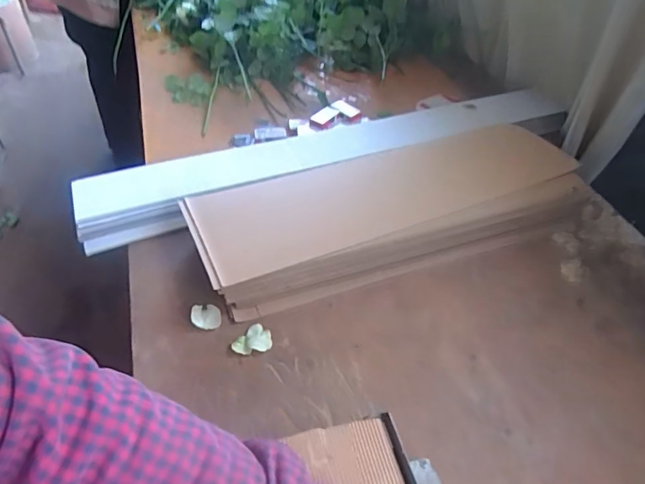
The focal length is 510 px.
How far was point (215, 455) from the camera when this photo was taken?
0.344m

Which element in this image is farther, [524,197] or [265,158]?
[265,158]

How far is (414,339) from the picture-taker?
0.728 metres

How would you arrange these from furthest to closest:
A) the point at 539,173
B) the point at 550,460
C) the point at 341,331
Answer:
the point at 539,173 → the point at 341,331 → the point at 550,460

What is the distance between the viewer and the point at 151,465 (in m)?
0.318

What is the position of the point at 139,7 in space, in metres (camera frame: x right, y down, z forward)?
(-0.525, -0.673, 1.455)

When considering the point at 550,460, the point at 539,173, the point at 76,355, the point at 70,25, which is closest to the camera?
the point at 76,355

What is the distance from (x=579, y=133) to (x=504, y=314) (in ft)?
1.757

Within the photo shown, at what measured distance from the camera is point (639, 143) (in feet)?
3.080

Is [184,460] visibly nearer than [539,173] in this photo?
Yes

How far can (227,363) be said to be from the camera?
0.708 meters

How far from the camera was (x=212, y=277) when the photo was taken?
708 millimetres

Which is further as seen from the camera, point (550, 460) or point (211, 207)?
point (211, 207)

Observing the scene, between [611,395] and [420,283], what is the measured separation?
300mm

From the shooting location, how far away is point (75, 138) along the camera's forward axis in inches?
83.33

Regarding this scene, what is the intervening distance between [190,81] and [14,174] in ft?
4.134

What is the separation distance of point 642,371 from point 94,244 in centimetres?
86.2

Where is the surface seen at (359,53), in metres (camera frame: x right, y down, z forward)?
(0.095, -0.484, 1.300)

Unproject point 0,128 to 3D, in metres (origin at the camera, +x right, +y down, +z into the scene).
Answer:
(-1.353, -0.479, 2.137)

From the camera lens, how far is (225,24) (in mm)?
1217

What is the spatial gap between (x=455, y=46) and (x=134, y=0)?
0.921 meters

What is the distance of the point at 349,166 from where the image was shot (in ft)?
3.118

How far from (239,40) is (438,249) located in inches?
28.31
